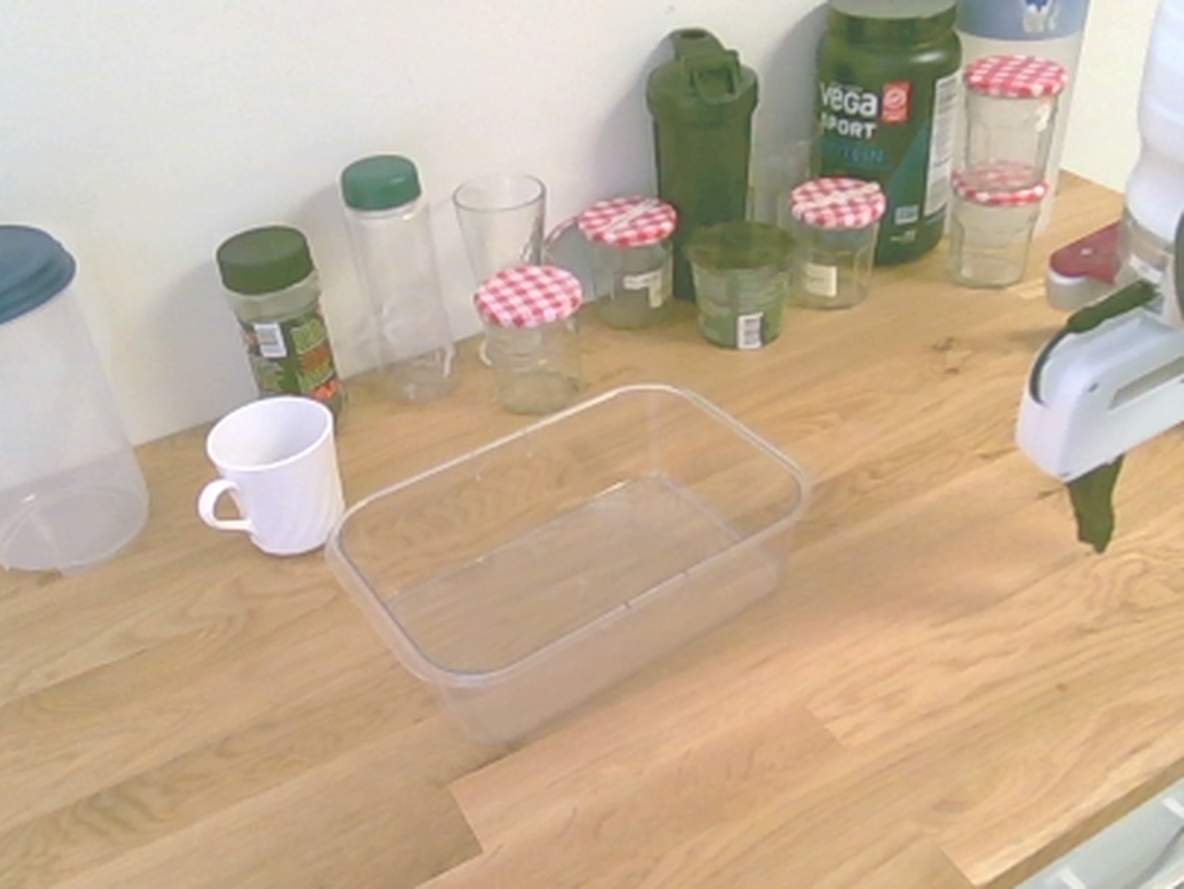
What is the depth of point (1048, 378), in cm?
54.4
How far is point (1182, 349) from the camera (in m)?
0.551
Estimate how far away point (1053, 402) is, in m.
0.545
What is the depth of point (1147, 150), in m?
0.500
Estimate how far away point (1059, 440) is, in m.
0.554
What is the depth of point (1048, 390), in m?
0.547
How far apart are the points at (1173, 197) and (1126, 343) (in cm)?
7.1
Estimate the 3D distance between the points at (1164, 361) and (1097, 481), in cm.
7.9
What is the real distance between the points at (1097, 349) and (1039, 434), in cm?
5.0
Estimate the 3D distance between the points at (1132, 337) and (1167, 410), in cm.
6.1
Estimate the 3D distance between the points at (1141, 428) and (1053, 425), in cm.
6.0
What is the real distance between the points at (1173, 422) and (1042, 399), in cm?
8.7
